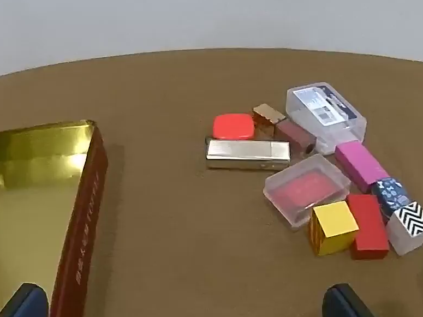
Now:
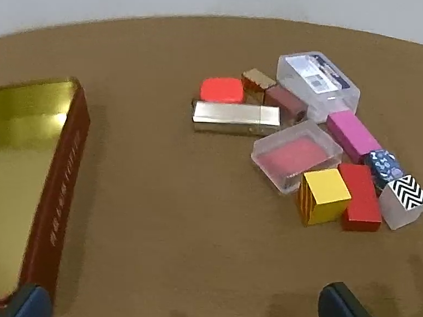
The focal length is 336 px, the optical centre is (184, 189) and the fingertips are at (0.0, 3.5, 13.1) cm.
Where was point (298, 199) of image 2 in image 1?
[309, 232]
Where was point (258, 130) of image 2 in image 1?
[269, 166]
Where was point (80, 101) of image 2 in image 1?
[98, 141]
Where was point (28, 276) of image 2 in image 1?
[57, 313]
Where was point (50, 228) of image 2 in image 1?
[75, 268]
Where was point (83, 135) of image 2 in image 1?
[102, 175]
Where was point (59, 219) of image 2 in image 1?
[83, 258]
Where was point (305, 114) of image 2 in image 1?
[314, 146]
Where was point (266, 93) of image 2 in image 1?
[276, 127]
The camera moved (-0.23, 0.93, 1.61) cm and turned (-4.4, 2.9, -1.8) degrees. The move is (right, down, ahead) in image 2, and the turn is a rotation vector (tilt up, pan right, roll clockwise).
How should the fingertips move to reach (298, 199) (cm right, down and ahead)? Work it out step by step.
Same point in image 1: (309, 232)
Lens distortion: too large to triangulate
Estimated depth ≈ 26.0 cm
Right of the camera ≈ 9.2 cm
Down from the camera ≈ 0.8 cm
From the fingertips = (right, down, depth) − fingertips = (9.2, 0.8, 26.0) − (0.0, 3.5, 13.1) = (9.2, -2.7, 12.9) cm
Would the fingertips close on that exact spot? no
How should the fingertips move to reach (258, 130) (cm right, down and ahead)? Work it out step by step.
Same point in image 1: (269, 166)
Lens distortion: small
Without the rotation = (269, 166) rotated by (4.4, -2.9, 1.8) degrees = (253, 143)
Shift in y = 143 − 130 = 13 px
Pixels from centre = 143 − 189 = -46 px
Depth = (focal length × move down − pixels from centre × move ahead) ÷ shift = (336 × 0.93 − (-46) × 1.61) ÷ 13 = (312.48 − (-74.06)) ÷ 13 = 386.54 ÷ 13 = 29.7 cm
Right of the camera ≈ 6.7 cm
Down from the camera ≈ -5.3 cm
From the fingertips = (right, down, depth) − fingertips = (6.7, -5.3, 29.7) − (0.0, 3.5, 13.1) = (6.7, -8.8, 16.6) cm
Would the fingertips close on that exact spot? no
